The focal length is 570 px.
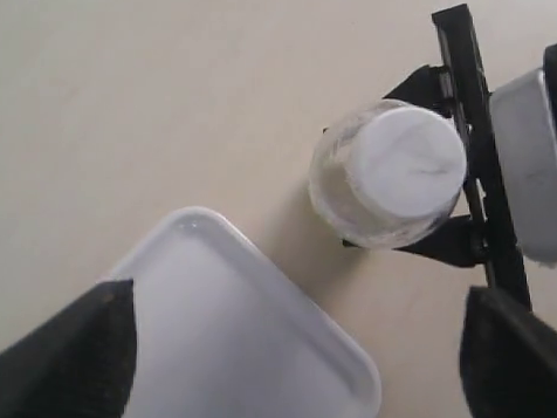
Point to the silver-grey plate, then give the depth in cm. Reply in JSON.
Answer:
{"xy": [543, 171], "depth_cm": 22.2}

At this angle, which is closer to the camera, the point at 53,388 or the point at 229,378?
the point at 53,388

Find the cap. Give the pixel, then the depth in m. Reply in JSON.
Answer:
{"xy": [401, 162], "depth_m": 0.205}

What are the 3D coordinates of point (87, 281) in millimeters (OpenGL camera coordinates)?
(-133, -50, -413)

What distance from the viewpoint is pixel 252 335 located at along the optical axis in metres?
0.41

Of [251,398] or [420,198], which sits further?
[251,398]

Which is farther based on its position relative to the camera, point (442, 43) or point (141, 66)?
point (141, 66)

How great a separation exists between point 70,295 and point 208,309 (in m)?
0.10

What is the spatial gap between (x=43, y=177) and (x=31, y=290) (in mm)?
80

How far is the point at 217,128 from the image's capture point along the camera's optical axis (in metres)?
0.44

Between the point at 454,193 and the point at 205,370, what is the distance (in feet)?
0.83

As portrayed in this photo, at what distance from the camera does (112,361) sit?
0.11 meters

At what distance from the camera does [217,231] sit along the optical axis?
42.1cm

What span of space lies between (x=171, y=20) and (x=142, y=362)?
0.847ft

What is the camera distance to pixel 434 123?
20.7cm

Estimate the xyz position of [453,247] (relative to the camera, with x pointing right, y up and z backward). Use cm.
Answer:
(9.0, -2.0, -29.4)

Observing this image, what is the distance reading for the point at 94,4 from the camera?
0.45 m

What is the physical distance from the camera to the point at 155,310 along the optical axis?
1.342 feet

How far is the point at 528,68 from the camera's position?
46.8 cm
